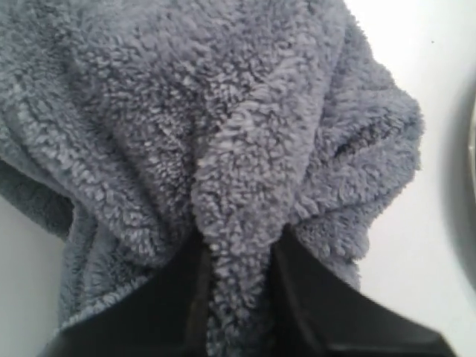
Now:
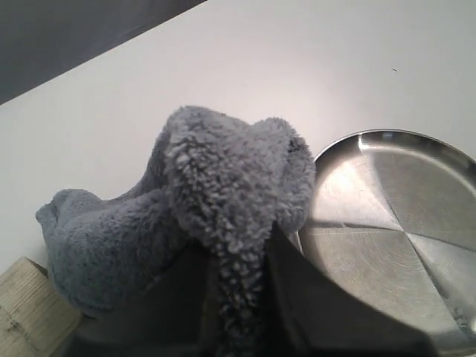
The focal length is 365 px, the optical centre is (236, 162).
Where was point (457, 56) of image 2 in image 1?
out of view
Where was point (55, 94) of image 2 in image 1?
out of view
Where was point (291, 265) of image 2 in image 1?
on the gripper
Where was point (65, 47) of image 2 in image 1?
out of view
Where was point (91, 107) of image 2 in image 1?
out of view
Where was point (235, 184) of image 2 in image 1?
moved
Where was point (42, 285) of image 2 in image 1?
out of view
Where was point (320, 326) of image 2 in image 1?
on the gripper
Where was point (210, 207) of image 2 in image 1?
moved
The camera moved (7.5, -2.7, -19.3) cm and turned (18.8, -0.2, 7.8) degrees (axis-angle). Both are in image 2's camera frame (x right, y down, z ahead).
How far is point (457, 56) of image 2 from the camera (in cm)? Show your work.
In image 1: out of view, so can't triangulate
Depth by eye: about 58.0 cm
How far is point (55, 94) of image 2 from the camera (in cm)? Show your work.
In image 1: out of view, so can't triangulate
Depth by eye: about 51.0 cm
